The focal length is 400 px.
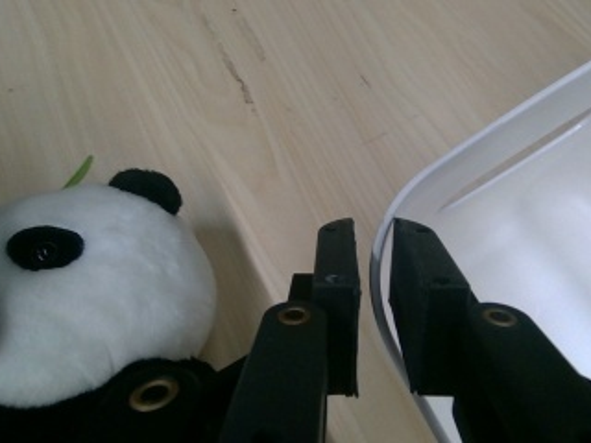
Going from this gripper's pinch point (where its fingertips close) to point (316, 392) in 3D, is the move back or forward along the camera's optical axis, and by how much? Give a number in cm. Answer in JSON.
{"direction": "back", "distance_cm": 5.8}

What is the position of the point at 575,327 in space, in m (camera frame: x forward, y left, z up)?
(0.209, -0.156, -0.059)

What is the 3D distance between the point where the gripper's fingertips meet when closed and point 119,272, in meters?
0.113

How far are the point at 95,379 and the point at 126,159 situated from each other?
17.2cm

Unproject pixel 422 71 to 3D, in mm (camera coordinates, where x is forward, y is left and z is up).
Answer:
(282, -92, 109)

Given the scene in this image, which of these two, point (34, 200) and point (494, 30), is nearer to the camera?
point (34, 200)

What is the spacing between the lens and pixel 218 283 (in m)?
0.256

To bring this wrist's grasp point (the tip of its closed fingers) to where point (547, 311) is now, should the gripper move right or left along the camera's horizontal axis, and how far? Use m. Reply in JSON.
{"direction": "right", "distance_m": 0.123}

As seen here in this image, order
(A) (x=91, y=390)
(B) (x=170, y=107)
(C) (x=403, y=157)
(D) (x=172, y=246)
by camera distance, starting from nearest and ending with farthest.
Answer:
(A) (x=91, y=390), (D) (x=172, y=246), (C) (x=403, y=157), (B) (x=170, y=107)

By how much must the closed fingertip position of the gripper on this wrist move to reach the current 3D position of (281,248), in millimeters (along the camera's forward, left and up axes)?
(146, 27, -10)

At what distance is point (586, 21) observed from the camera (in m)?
0.278

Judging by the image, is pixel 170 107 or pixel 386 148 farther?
pixel 170 107

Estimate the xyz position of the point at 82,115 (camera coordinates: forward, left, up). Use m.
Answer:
(0.307, 0.154, 0.078)

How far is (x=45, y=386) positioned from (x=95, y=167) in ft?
0.577

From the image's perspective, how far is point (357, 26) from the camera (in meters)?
0.300

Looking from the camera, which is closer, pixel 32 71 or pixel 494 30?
pixel 494 30

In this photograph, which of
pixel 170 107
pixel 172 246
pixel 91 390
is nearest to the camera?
pixel 91 390

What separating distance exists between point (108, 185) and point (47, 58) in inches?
7.31

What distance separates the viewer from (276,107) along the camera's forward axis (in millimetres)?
288

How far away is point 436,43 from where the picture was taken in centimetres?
28.7

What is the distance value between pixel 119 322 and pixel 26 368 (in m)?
0.032

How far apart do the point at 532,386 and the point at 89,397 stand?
161 mm

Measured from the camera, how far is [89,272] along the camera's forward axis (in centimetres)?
17.1

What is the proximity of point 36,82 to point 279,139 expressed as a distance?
19.6 cm

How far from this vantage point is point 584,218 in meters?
0.219

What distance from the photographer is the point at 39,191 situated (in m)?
0.292

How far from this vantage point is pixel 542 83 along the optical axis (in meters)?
0.267
